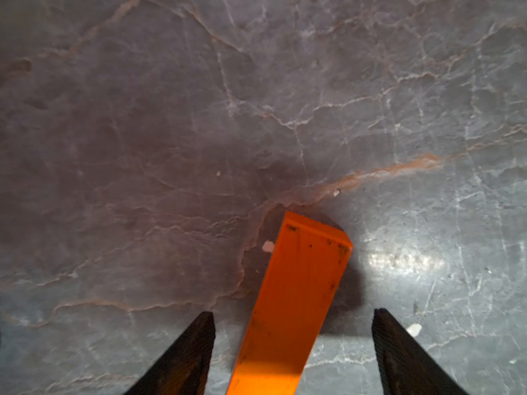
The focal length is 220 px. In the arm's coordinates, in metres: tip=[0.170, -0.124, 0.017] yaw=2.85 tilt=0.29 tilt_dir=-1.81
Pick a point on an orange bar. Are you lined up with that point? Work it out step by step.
Orange bar: pixel (312, 250)
Where the gripper would land: (294, 321)
Error right in the image ≈ 0.007 m
Error up in the image ≈ 0.031 m
Image right, in the arm's axes = (cos(yaw), sin(yaw)) = (cos(2.85), sin(2.85)) = (-0.958, 0.287)
Image up, in the arm's axes = (-sin(yaw), cos(yaw)) = (-0.287, -0.958)
Move = error right × image right + error up × image up = 0.007 × (-0.958, 0.287) + 0.031 × (-0.287, -0.958) = (-0.016, -0.028) m
New position = tip + move = (0.170, -0.124) + (-0.016, -0.028) = (0.154, -0.152) m
Length of the move = √((-0.016)² + (-0.028)²) = 0.032 m
Lined up (within 0.02 m)? 0.032 ≥ 0.02, so no
